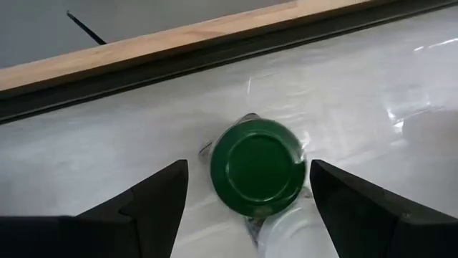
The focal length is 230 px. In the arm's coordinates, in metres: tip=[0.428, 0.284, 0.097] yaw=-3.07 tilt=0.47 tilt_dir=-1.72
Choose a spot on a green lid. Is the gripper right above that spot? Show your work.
Green lid: at (256, 162)
Going straight down, the gripper lands at: (251, 171)
Gap right in the image ≈ 0.000 m
Gap up in the image ≈ 0.005 m
Image right, in the arm's axes = (cos(yaw), sin(yaw)) = (cos(-3.07), sin(-3.07)) = (-0.997, -0.072)
Image up, in the arm's axes = (-sin(yaw), cos(yaw)) = (0.072, -0.997)
Move = gap right × image right + gap up × image up = 0.000 × (-0.997, -0.072) + 0.005 × (0.072, -0.997) = (0.000, -0.005) m
Goal = tip + move = (0.428, 0.284) + (0.000, -0.005) = (0.428, 0.279) m
Length of the move = √(0.000² + (-0.005)²) = 0.005 m
Lined up (within 0.02 m)? 0.005 < 0.02, so yes
